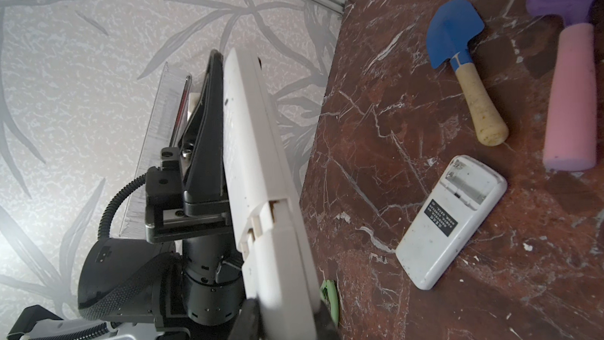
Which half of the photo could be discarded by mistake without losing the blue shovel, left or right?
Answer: Left
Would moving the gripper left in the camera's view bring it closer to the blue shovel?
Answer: No
